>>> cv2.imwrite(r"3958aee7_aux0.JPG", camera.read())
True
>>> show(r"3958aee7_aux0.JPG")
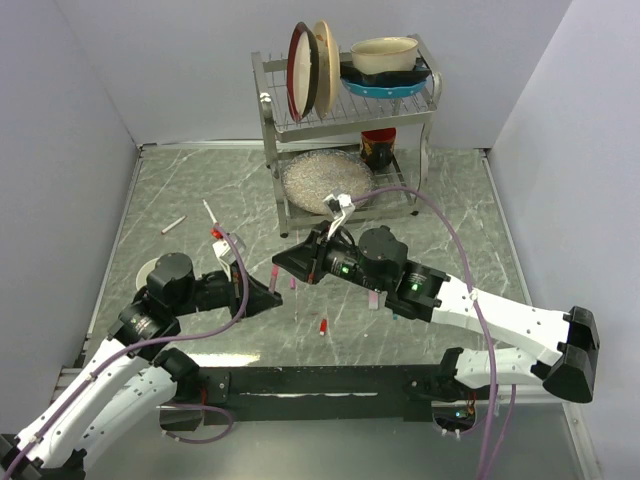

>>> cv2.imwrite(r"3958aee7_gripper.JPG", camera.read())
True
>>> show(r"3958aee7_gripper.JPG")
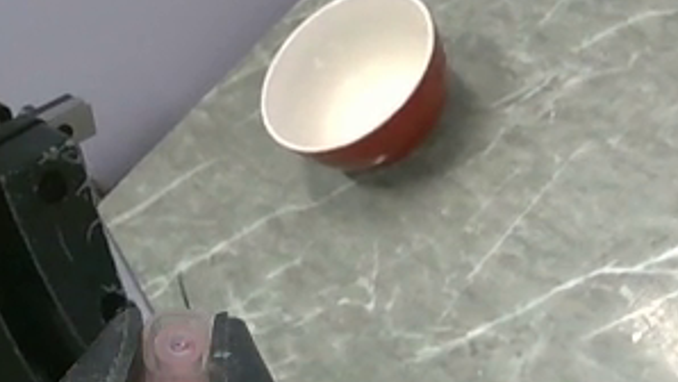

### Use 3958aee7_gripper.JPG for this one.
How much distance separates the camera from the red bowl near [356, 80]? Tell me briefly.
The distance from the camera to the red bowl near [356, 80] is 57.2 cm.

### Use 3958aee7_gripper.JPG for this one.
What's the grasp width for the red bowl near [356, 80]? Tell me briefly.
The width of the red bowl near [356, 80] is 11.6 cm.

